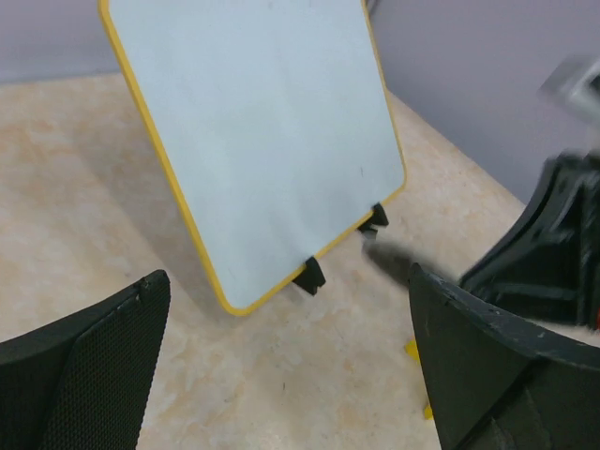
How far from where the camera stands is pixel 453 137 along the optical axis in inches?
33.54

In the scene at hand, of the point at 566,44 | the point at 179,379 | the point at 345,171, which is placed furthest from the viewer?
the point at 566,44

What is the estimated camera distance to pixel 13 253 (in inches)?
13.67

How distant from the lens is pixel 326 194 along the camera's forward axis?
17.60 inches

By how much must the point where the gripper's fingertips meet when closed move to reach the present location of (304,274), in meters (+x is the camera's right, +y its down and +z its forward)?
(0.008, 0.031, 0.267)

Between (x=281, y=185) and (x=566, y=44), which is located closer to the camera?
(x=281, y=185)

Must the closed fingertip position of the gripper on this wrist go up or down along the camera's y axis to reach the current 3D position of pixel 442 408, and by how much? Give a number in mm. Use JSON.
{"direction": "down", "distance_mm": 33}

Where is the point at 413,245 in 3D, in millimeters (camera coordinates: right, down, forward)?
(152, 27, 547)

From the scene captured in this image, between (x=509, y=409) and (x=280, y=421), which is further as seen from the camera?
(x=280, y=421)

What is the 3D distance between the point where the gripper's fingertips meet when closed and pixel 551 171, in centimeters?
21.2

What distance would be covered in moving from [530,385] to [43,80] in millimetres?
605

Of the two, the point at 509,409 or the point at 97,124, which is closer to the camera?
the point at 509,409

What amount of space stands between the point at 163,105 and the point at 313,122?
0.576 feet

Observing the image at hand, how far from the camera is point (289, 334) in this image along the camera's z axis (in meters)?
0.396

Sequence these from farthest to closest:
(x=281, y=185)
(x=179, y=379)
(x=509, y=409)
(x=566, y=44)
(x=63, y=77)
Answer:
(x=566, y=44), (x=63, y=77), (x=281, y=185), (x=179, y=379), (x=509, y=409)

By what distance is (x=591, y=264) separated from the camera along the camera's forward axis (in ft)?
0.802

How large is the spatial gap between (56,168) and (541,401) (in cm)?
47.1

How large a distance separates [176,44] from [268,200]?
154 mm

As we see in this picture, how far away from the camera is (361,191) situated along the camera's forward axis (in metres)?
0.494

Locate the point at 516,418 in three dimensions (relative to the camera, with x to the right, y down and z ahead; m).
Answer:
(0.042, 0.037, 0.078)

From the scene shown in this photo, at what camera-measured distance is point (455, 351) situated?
0.106 m

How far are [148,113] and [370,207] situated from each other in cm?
29.5

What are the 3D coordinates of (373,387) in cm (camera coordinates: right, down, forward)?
(7.1, 15.7, 39.1)

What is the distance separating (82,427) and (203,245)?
0.827ft

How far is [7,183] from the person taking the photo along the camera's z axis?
38.8 cm

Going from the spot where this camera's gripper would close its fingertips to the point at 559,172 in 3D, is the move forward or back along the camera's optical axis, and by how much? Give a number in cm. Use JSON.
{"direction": "forward", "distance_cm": 10.4}

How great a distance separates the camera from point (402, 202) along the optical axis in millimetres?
600
